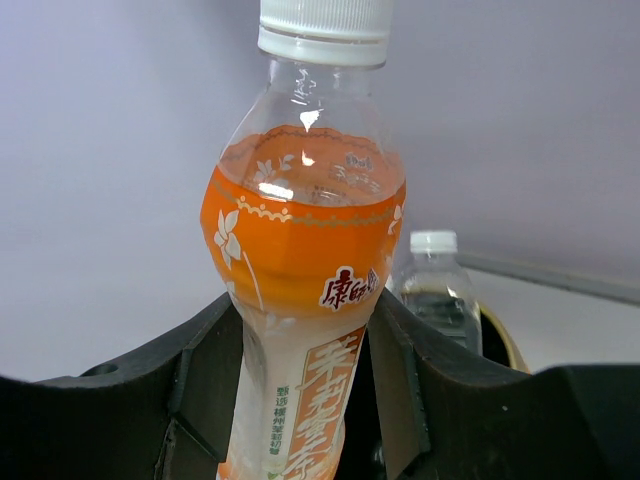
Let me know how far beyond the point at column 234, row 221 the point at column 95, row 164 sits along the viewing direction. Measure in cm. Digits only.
38.5
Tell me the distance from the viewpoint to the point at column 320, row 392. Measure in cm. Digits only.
12.8
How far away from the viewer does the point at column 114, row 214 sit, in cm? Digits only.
49.8
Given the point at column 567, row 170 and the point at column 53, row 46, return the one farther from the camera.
point at column 567, row 170
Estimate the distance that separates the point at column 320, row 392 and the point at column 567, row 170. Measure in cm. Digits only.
50.1
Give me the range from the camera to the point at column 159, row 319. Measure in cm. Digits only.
55.2
